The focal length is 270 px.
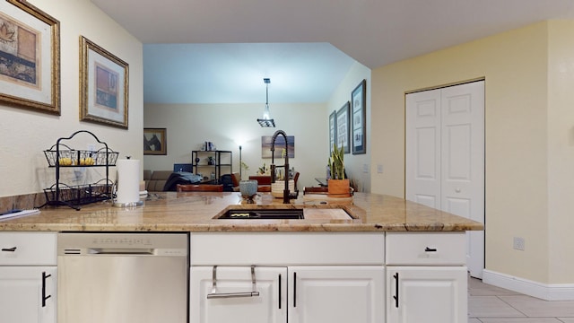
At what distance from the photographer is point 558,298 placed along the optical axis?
2.25 m

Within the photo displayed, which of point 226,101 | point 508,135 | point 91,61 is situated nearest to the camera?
point 91,61

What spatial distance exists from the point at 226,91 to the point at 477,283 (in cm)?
536

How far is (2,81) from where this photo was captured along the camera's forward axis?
137 centimetres

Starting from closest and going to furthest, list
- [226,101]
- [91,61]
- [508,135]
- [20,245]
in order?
[20,245], [91,61], [508,135], [226,101]

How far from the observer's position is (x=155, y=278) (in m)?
1.17

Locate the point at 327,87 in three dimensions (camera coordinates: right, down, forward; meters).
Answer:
(0.86, -1.56, 5.68)

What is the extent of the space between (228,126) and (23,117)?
5685 millimetres

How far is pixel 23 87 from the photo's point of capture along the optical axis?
4.81 ft

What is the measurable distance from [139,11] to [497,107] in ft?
10.6

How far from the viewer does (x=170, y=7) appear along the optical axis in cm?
205

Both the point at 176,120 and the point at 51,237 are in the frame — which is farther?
the point at 176,120

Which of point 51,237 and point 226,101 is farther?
point 226,101

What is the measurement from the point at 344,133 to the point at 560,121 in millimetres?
2988

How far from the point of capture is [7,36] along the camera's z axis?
1.39 m

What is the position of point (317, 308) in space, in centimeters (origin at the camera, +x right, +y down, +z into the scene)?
(13, 65, 120)

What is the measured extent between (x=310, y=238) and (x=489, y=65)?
8.55 ft

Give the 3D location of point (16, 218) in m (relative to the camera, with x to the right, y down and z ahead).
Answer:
(-1.28, 0.27, 1.27)

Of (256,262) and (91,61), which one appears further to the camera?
(91,61)

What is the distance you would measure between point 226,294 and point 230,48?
3332 millimetres

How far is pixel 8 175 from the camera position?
1.42 m

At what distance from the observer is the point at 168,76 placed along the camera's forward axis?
5023mm

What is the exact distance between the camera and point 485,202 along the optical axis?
262cm
